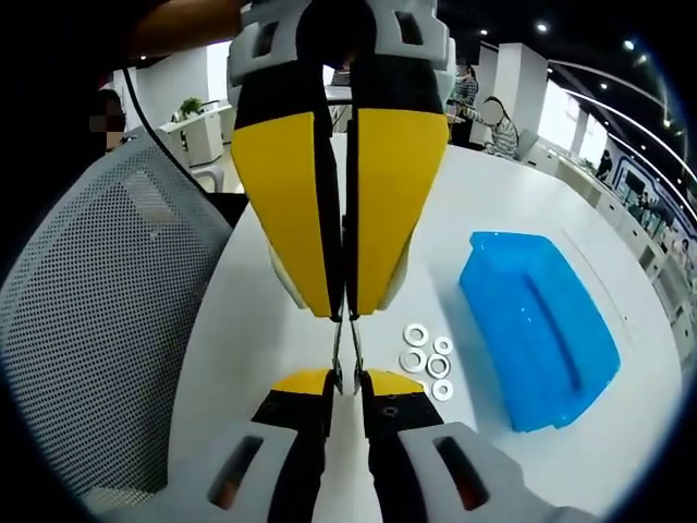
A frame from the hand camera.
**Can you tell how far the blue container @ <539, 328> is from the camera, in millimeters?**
approximately 161 mm

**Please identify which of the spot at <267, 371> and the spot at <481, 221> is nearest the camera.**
the spot at <267, 371>

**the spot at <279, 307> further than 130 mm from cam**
yes

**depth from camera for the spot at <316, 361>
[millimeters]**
approximately 146 mm

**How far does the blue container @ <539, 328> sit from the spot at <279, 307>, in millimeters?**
approximately 243 mm

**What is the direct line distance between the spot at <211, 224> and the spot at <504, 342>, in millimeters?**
approximately 302 mm

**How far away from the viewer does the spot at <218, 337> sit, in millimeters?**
approximately 150 mm

